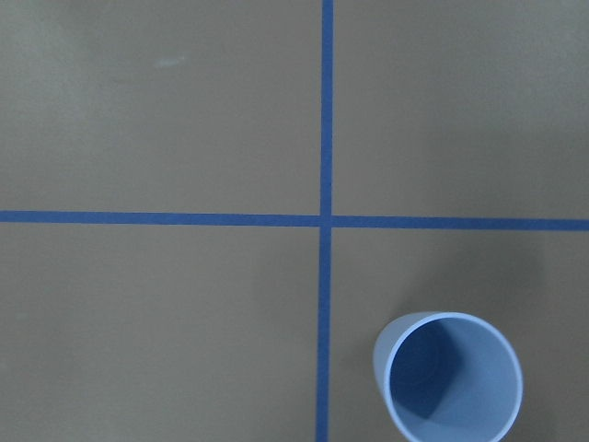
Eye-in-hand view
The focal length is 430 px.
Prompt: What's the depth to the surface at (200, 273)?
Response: The camera is 0.358 m from the surface at (200, 273).

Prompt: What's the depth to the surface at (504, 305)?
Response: The camera is 0.353 m from the surface at (504, 305).

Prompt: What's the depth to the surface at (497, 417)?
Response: The camera is 0.247 m from the surface at (497, 417).

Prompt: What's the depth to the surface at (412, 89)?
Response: The camera is 0.377 m from the surface at (412, 89).

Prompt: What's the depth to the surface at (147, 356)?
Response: The camera is 0.350 m from the surface at (147, 356).

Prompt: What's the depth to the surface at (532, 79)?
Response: The camera is 0.378 m from the surface at (532, 79).

